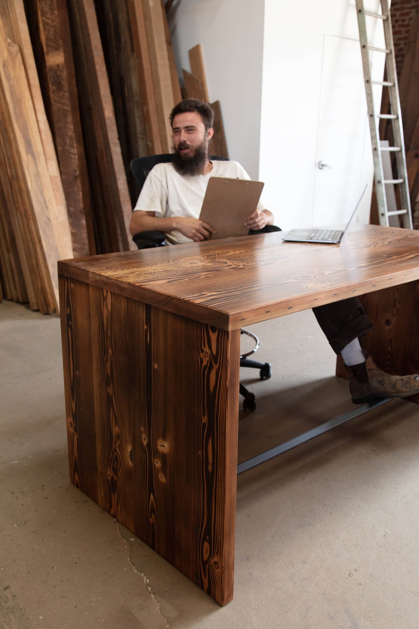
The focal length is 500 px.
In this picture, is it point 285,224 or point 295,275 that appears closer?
point 295,275

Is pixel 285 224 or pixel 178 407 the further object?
pixel 285 224

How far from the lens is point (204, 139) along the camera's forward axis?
2.75 meters

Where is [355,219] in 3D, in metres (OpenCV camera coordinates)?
(1.57, -1.01, 5.35)

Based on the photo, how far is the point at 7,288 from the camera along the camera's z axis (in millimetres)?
3994

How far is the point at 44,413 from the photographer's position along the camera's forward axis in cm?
222

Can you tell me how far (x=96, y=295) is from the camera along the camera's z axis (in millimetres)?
1438

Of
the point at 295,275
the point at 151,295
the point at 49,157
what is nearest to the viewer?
the point at 151,295

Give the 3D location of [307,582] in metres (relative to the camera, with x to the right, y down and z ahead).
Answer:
(0.26, 0.71, 1.33)

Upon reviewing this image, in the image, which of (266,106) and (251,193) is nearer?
(251,193)

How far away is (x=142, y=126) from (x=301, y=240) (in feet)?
8.80

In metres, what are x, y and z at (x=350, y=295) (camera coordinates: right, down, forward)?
(0.39, -0.05, 1.38)

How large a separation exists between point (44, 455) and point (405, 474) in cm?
135

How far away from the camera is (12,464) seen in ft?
6.04

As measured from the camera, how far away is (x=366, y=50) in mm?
4129

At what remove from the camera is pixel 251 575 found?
4.45 feet

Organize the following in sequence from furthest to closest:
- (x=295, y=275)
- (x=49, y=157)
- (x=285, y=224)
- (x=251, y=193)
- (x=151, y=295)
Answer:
(x=285, y=224)
(x=49, y=157)
(x=251, y=193)
(x=295, y=275)
(x=151, y=295)

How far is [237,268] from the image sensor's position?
158 cm

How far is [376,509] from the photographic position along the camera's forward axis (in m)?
1.63

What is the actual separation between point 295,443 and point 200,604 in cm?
66

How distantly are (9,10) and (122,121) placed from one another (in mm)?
1215

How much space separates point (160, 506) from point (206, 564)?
0.20 meters

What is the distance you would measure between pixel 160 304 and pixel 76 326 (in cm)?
43
